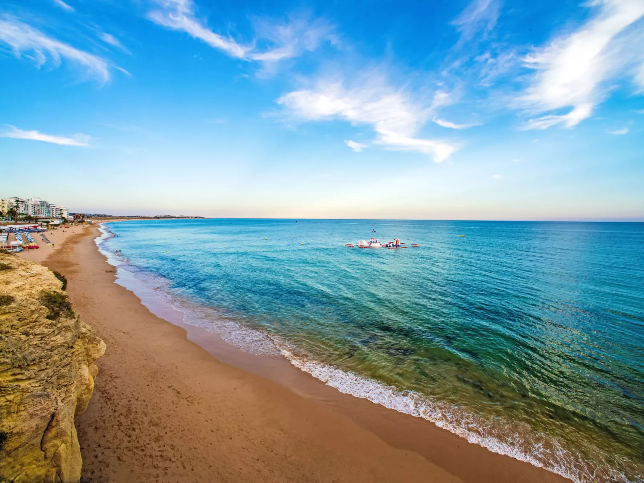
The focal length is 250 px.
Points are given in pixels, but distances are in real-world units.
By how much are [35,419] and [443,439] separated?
417 inches

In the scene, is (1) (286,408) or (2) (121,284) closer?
(1) (286,408)

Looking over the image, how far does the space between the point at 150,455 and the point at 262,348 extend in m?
7.03

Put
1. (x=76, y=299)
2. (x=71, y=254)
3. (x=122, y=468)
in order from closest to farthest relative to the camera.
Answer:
(x=122, y=468) → (x=76, y=299) → (x=71, y=254)

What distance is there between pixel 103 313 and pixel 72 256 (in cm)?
3254

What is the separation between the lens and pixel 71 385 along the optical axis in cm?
543

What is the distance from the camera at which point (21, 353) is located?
4605 mm

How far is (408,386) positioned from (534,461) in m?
4.30

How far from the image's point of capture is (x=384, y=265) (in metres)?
36.6

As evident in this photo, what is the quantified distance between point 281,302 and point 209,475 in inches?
570

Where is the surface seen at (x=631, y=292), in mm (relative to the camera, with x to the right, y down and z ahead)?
(29022, 4734, 23688)

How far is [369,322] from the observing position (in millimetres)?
17297

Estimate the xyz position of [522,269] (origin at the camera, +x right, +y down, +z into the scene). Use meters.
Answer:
(26.49, 3.71, 33.38)

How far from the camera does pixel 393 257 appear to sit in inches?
1761

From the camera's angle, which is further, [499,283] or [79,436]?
[499,283]

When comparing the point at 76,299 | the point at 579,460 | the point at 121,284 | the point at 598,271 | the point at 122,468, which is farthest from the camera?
the point at 598,271

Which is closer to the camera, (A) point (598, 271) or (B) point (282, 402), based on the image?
(B) point (282, 402)

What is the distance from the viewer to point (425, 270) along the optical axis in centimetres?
3369

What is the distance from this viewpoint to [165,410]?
352 inches

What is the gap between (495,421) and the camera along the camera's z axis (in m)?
9.23

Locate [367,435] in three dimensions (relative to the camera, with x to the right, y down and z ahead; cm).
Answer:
(155, 655, 855)

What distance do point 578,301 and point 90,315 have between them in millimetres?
37495

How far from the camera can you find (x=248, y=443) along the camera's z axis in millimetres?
7895
